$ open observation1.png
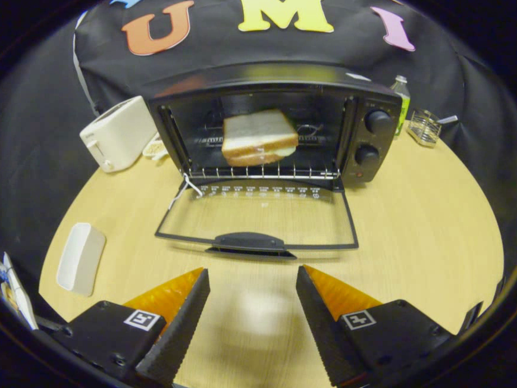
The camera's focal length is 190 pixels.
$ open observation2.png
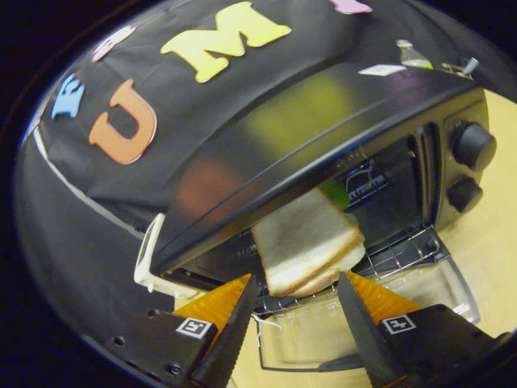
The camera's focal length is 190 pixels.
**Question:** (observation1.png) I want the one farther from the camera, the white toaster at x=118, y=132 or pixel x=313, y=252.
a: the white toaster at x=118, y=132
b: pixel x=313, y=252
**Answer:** a

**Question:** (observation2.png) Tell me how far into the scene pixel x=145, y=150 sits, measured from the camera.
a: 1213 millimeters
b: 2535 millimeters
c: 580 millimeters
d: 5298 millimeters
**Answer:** c

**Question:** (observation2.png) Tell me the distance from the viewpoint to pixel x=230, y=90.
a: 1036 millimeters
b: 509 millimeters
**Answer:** b

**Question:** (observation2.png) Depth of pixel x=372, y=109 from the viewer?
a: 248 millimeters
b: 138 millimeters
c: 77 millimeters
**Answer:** c

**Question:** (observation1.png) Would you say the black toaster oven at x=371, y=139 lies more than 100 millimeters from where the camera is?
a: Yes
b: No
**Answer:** a

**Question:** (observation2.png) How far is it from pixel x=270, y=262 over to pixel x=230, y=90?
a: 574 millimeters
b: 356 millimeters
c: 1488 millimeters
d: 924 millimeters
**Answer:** a

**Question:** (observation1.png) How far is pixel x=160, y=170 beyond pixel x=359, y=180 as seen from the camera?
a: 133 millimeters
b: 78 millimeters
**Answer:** a

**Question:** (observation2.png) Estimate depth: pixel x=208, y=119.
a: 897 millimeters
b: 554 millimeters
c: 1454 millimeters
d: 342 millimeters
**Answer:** b

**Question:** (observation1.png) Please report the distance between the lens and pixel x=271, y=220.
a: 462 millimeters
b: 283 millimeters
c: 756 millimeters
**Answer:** b

